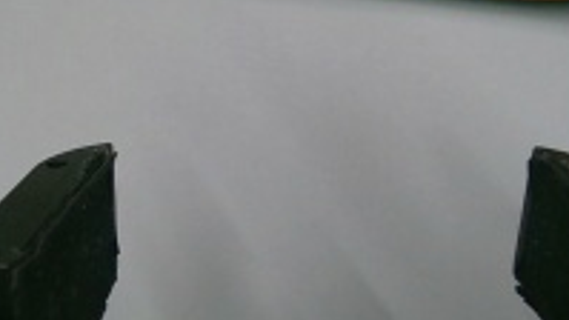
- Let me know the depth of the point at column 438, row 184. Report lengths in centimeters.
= 15.7
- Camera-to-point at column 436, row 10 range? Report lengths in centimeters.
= 18.6
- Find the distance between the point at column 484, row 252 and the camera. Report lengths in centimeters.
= 14.8
